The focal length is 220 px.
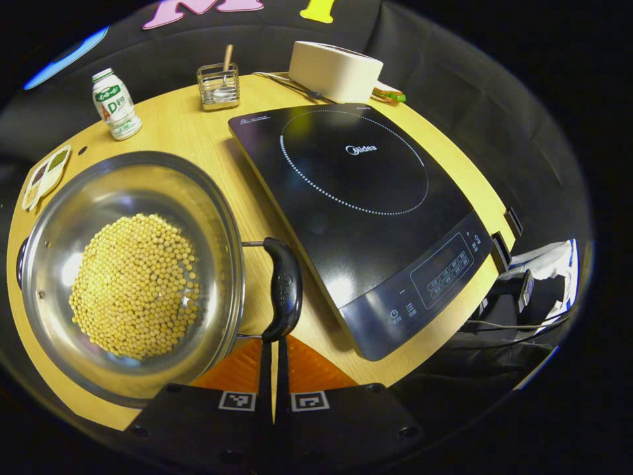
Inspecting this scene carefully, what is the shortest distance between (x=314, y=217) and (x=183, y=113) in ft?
1.263

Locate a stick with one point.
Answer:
(227, 58)

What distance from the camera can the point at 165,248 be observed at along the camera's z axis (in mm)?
177

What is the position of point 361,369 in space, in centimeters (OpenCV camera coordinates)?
(5.6, 15.5, 18.1)

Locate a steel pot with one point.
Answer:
[51, 277]

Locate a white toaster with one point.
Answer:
(334,69)

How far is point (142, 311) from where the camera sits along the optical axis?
145 mm

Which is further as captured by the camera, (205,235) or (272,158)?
(272,158)

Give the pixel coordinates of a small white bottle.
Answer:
(115, 105)

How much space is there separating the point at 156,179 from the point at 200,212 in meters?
0.073

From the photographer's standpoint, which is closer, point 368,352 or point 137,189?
point 368,352

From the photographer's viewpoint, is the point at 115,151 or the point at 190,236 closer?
the point at 190,236

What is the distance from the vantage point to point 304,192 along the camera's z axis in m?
0.195

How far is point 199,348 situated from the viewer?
14.3cm

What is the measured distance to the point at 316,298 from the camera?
0.670 feet

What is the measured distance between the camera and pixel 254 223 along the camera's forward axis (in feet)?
0.735

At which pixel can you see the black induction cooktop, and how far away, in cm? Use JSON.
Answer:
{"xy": [361, 198], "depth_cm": 20.6}

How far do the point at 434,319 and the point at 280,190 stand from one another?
0.831ft

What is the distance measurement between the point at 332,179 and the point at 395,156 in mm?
114

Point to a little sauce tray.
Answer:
[46, 177]

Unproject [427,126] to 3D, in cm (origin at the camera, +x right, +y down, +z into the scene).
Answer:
(32.1, -33.1, 44.1)

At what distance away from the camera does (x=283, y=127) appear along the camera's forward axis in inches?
9.05

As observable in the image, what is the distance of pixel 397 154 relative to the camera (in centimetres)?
25.2
